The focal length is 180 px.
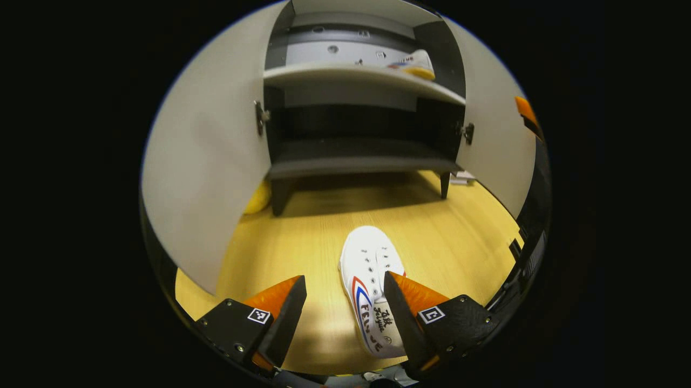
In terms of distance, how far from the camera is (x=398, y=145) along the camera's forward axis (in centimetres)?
44.6

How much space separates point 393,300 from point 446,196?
44.0 centimetres

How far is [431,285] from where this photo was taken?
0.727 feet

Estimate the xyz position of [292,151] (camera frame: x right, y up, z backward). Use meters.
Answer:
(-0.119, 0.122, -0.379)

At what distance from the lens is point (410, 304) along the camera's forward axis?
84mm

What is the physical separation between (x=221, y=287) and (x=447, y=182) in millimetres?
587

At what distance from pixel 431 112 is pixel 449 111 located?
8.3 centimetres

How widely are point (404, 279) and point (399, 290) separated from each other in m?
0.018

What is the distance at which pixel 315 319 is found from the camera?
0.186m

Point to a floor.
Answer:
(326, 295)

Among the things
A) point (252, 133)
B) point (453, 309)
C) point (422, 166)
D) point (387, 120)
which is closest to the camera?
point (453, 309)

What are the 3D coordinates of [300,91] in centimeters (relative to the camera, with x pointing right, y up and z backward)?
(-12.2, 34.9, -39.9)

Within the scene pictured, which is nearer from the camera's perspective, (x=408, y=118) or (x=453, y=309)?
(x=453, y=309)

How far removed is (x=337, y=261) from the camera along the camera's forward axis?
0.279m

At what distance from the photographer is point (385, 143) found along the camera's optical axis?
456 mm

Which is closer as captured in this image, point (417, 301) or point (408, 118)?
point (417, 301)

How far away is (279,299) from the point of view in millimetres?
97

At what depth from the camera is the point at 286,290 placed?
4.43 inches
